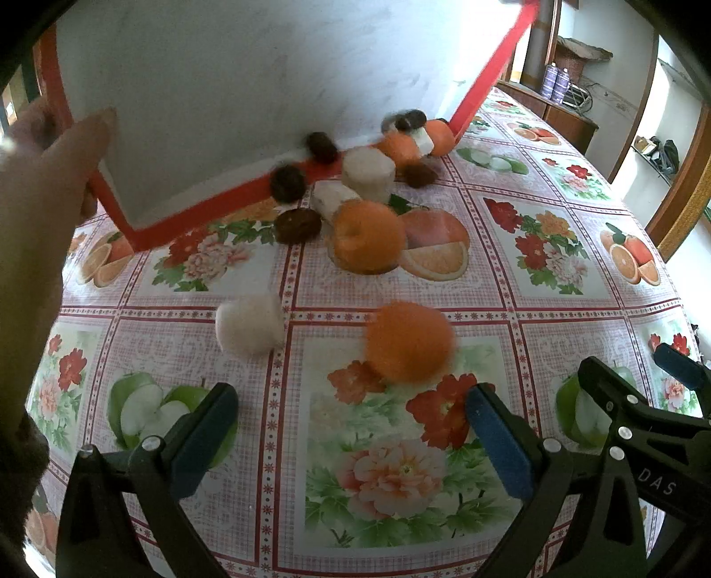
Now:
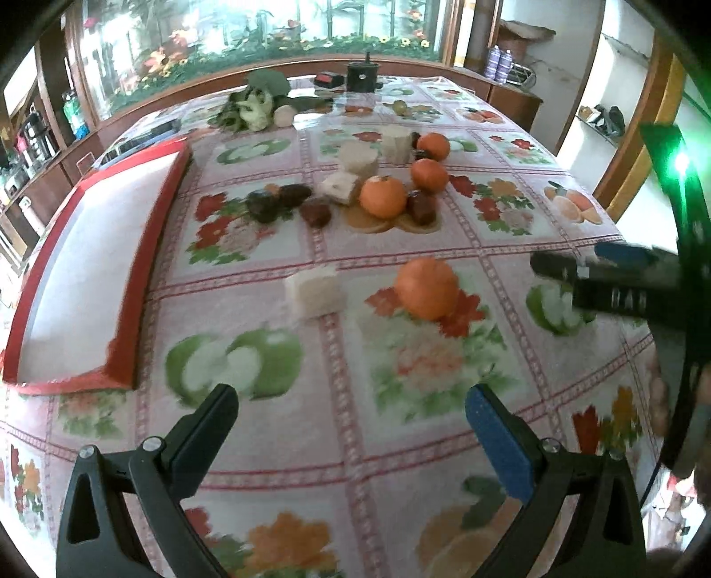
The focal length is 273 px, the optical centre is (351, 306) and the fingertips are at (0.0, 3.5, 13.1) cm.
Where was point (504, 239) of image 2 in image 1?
[547, 299]
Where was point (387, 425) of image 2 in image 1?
[314, 542]
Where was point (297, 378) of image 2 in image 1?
[224, 457]
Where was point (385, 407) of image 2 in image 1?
[316, 521]
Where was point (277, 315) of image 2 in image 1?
[219, 371]
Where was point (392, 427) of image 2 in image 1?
[320, 545]
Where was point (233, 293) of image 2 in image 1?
[183, 331]
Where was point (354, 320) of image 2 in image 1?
[308, 400]
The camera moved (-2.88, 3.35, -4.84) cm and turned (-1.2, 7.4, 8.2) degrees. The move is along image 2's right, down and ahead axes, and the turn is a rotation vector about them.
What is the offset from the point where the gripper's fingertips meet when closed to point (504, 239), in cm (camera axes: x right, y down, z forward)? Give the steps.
In image 1: (547, 299)
Lens distortion: too large to triangulate
Depth: about 20.0 cm
Right of the camera: about 12.9 cm
Down from the camera: about -5.6 cm
From the fingertips = (right, down, depth) - fingertips = (12.9, -5.6, 20.0) - (0.0, 3.5, 13.1) = (12.9, -9.1, 6.9) cm
Is that point where the fingertips would close? no
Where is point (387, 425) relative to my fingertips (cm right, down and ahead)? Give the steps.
In image 1: (314, 542)
Lens distortion: too large to triangulate
Depth: about 12.6 cm
Right of the camera: about 1.8 cm
Down from the camera: about 5.9 cm
From the fingertips = (right, down, depth) - fingertips = (1.8, 5.9, 12.6) - (0.0, 3.5, 13.1) = (1.8, 2.4, -0.5) cm
Is that point where the fingertips would close? no
